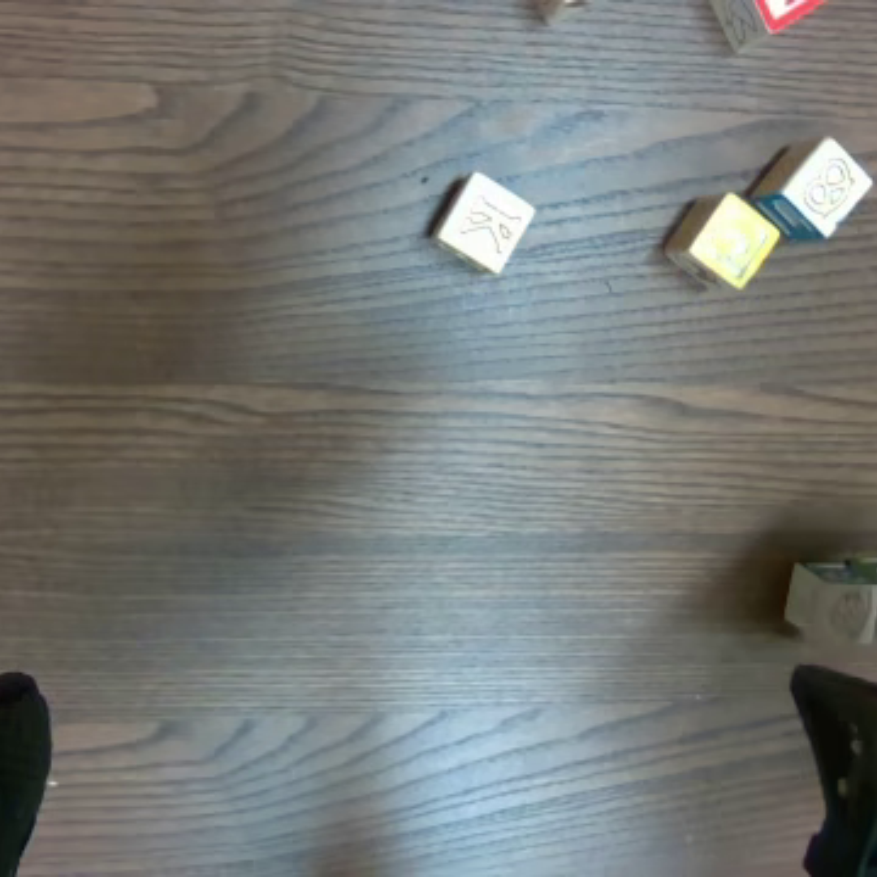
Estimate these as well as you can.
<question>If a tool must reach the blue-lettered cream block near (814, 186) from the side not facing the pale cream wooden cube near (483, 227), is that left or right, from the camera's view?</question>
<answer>right</answer>
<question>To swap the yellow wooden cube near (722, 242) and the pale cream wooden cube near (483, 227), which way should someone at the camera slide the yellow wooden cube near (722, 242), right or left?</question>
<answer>left</answer>
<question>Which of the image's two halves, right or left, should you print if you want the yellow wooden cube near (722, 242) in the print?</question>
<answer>right</answer>
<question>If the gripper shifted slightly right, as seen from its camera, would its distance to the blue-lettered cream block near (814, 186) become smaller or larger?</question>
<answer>smaller</answer>
